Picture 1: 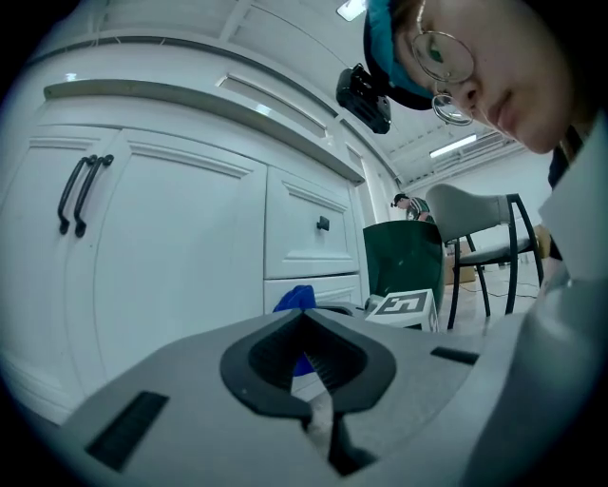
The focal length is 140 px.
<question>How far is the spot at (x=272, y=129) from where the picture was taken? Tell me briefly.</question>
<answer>Estimated at 0.275 m.</answer>
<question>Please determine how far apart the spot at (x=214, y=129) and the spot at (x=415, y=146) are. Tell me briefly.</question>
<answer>About 3.876 m apart.</answer>
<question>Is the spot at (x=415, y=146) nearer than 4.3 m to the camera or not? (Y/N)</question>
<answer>Y</answer>
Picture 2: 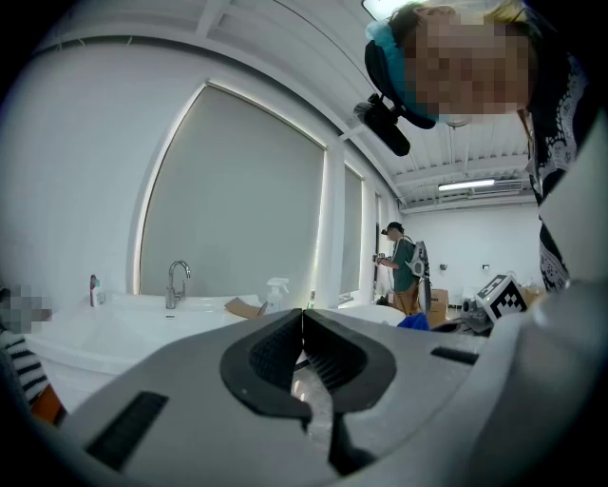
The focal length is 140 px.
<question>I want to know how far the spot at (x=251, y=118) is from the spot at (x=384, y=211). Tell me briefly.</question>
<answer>Just about 2.989 m.</answer>
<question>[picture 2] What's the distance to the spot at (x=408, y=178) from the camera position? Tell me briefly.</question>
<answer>Estimated at 2.400 m.</answer>
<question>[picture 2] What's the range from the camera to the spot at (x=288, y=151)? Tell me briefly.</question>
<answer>Close to 1.343 m.</answer>
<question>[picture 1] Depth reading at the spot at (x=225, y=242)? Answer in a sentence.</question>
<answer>I'd say 0.200 m.</answer>
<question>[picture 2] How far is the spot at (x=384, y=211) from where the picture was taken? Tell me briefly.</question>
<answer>Looks like 2.897 m.</answer>
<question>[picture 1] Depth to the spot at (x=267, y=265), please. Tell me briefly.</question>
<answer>Somewhere near 0.232 m.</answer>
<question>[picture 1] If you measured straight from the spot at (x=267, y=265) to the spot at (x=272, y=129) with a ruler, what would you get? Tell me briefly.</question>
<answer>0.302 m or so.</answer>
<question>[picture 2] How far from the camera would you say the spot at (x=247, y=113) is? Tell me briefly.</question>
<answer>Maybe 1.034 m.</answer>
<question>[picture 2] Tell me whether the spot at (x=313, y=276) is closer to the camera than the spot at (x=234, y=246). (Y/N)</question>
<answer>N</answer>
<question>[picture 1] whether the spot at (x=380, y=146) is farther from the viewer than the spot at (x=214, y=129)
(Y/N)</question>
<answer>Y</answer>
